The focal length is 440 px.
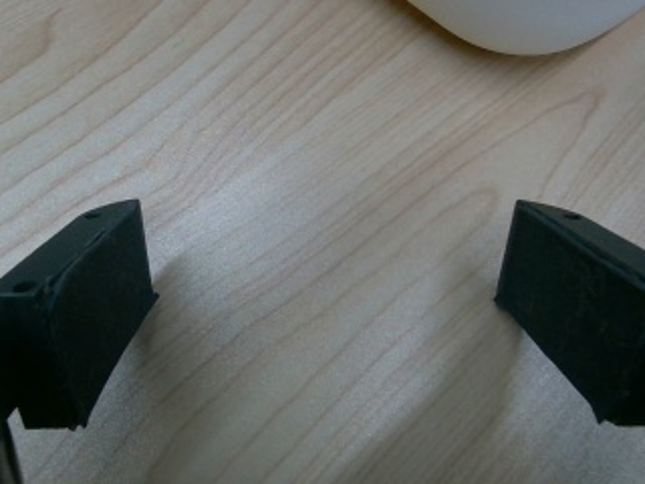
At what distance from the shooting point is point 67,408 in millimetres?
66

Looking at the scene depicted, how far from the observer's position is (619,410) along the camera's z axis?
0.072 meters

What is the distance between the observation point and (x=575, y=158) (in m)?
0.127

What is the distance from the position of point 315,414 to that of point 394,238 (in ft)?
0.153

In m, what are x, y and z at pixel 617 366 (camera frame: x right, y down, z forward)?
(0.047, 0.020, 0.072)

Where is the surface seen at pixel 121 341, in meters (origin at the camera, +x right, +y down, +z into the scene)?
(-0.038, 0.019, 0.080)

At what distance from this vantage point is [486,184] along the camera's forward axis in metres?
0.121

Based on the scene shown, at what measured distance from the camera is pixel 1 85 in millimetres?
121

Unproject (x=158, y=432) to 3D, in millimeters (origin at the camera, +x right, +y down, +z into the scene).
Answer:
(-35, 41, 91)

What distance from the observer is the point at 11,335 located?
6.1 centimetres

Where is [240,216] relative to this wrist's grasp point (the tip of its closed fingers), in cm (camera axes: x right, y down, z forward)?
(-2.0, -0.2, 0.4)

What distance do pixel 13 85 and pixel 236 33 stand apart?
0.222ft

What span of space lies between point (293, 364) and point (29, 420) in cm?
5.1

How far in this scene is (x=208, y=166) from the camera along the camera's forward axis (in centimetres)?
11.6

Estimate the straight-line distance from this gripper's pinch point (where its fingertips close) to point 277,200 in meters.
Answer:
0.014

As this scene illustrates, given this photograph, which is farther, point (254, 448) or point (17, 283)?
point (254, 448)

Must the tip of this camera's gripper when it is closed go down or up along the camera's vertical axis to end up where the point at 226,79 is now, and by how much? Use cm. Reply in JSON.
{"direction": "up", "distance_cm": 4.4}

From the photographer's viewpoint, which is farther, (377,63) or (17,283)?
(377,63)

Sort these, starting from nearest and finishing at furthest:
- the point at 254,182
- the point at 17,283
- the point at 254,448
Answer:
1. the point at 17,283
2. the point at 254,448
3. the point at 254,182

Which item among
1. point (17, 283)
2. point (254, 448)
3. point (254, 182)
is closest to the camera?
point (17, 283)

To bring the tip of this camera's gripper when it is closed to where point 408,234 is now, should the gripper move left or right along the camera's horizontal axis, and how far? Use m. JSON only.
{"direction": "right", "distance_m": 0.023}

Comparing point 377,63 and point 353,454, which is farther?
point 377,63

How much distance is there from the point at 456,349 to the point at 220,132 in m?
0.083

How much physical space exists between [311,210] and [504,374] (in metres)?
0.060

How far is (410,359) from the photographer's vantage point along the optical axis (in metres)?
0.101

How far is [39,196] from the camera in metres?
0.109

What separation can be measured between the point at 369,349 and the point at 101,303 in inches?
2.29
